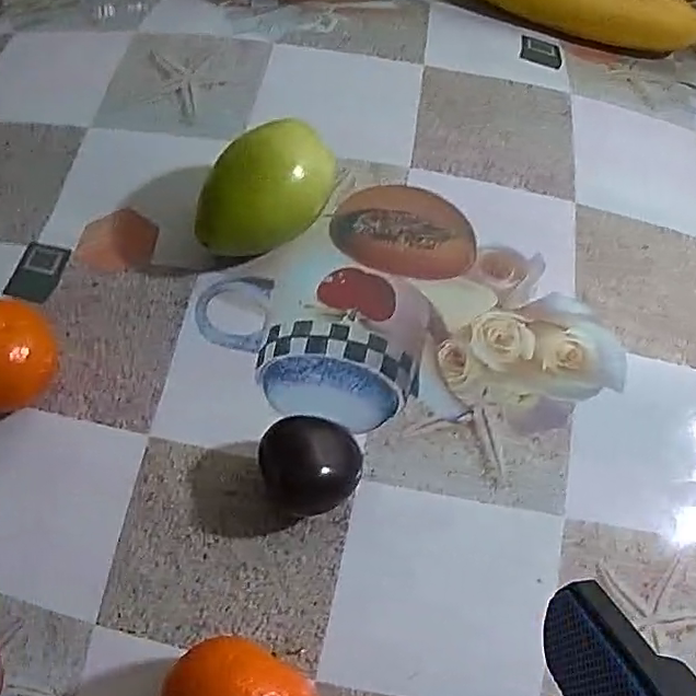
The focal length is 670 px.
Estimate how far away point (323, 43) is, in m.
0.279
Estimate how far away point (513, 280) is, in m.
0.226
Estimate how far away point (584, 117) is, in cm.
25.4
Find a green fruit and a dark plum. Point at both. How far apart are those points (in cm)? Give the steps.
Green fruit: pixel (266, 186), depth ≈ 21.0 cm
Dark plum: pixel (310, 465), depth ≈ 18.4 cm
Gap across the image ≈ 8.7 cm
Depth gap = 21.0 - 18.4 = 2.6 cm
Distance = sqrt(gap across the image^2 + depth gap^2) = sqrt(8.7^2 + 2.6^2) = 9.1 cm
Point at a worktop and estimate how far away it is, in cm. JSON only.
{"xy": [468, 162], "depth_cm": 24.7}
